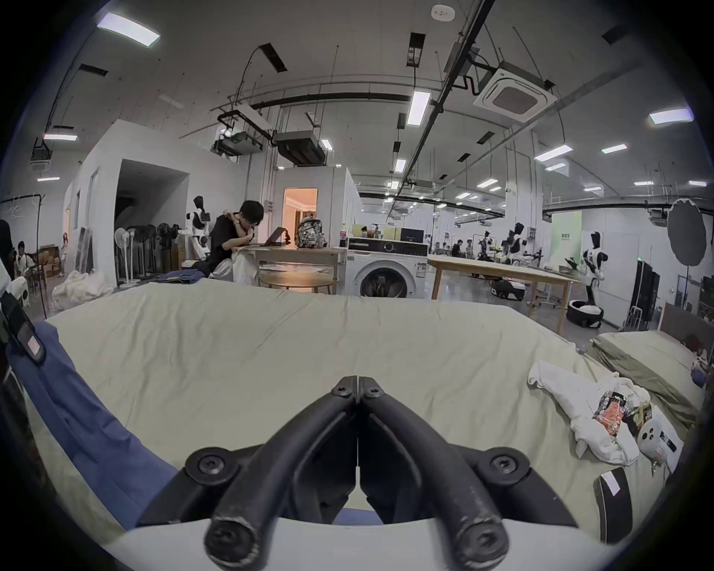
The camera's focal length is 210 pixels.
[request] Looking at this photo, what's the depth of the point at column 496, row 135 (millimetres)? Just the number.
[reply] 5139
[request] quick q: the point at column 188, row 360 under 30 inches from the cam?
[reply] Yes
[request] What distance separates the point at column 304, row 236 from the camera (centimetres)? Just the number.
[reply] 171.8
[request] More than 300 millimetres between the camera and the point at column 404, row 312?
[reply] Yes
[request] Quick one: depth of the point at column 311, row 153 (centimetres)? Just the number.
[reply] 501.7
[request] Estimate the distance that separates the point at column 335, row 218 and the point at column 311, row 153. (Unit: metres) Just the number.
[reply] 2.106
